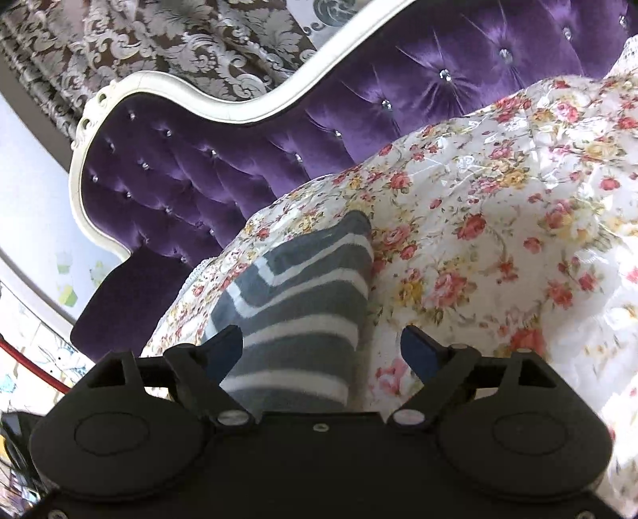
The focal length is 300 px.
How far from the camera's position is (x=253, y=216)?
0.540 metres

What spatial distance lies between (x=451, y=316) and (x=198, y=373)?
143 mm

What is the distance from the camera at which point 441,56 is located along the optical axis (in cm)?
27.0

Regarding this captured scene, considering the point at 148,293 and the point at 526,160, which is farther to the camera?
the point at 148,293

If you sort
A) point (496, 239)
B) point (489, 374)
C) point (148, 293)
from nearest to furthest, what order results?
point (489, 374) < point (496, 239) < point (148, 293)

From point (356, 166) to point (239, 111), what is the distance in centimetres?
26.1

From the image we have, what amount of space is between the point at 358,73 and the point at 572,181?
30.1 centimetres

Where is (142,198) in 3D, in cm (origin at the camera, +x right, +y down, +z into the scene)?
(-41.8, -15.3, 58.5)

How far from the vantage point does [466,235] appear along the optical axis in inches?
7.70

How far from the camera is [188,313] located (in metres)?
0.473

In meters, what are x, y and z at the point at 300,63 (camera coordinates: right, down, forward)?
(-0.038, -0.327, 0.404)

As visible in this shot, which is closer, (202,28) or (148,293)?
(202,28)

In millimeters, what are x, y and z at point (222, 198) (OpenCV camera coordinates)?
(-209, -137, 583)

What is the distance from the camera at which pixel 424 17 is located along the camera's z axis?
247 mm

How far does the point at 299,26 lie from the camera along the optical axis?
1.103 feet

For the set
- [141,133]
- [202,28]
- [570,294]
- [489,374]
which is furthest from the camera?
[141,133]

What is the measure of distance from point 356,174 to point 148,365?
1.145ft

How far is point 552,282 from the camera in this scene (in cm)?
12.8

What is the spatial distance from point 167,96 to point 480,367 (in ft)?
2.211

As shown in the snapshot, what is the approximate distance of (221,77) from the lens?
0.449 meters

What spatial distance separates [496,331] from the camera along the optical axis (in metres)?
0.138

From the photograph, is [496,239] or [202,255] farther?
[202,255]

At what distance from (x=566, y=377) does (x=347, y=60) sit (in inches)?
16.55
